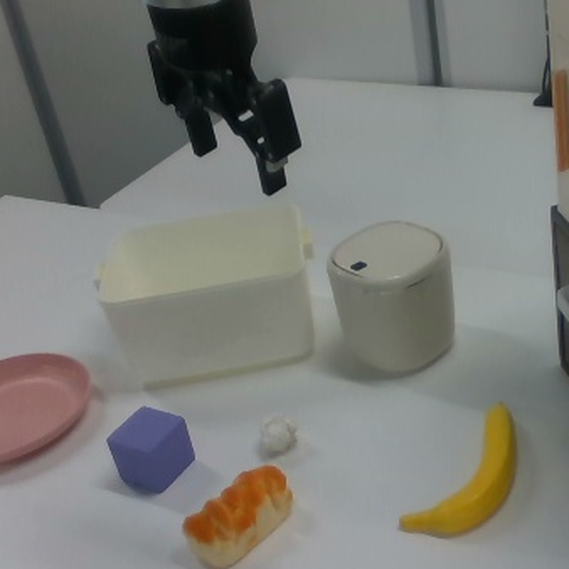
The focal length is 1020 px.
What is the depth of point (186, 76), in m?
0.82
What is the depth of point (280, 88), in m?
0.77
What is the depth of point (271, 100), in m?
0.77
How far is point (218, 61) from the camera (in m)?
0.76
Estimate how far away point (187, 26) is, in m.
0.74
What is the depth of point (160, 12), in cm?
74.7
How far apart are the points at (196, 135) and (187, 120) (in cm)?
1.5
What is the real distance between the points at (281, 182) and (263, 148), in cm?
3.9
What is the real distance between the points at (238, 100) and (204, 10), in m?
0.07
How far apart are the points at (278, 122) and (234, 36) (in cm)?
7.0
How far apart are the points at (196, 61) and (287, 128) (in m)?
0.09
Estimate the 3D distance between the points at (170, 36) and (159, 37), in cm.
1.9
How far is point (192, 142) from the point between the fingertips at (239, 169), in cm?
4.9
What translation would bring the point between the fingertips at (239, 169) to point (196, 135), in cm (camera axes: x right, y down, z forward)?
-3.8, -3.0, 0.6
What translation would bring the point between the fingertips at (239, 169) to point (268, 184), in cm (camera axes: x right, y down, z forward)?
2.9, 1.8, -3.8
